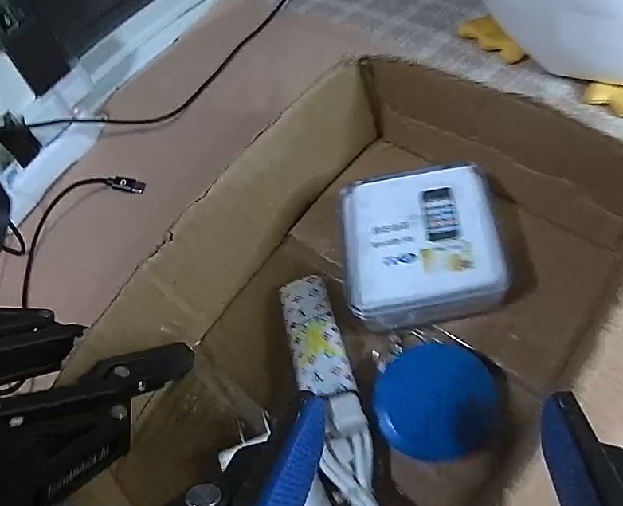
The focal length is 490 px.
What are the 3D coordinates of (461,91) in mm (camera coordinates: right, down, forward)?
(67, -77, 214)

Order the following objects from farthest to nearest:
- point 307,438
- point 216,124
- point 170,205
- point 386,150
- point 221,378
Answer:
point 216,124, point 170,205, point 386,150, point 221,378, point 307,438

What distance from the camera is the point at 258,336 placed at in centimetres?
24.5

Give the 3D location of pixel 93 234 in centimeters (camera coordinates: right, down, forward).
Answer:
(-16.2, -1.5, 33.8)

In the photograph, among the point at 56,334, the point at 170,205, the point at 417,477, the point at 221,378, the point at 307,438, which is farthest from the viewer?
the point at 170,205

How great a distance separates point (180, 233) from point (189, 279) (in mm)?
25

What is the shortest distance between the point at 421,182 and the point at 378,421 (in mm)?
111

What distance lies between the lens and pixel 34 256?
35.4 cm

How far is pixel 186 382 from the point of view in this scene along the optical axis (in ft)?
0.805

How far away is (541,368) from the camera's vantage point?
18.8 centimetres

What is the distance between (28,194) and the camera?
376mm

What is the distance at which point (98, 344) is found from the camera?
209 millimetres

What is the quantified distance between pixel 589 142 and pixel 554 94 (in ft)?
0.391

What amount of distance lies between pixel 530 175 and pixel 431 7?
0.719ft

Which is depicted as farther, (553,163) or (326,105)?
(326,105)

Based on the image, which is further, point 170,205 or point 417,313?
point 170,205

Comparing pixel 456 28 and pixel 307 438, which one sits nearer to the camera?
pixel 307 438

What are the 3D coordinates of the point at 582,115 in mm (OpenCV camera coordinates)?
(162, -88, 260)

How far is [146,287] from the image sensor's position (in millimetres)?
217

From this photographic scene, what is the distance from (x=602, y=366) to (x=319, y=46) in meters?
0.306

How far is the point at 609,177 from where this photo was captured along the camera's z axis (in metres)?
0.180

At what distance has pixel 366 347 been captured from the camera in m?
0.223

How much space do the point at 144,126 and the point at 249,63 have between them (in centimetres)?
9.9
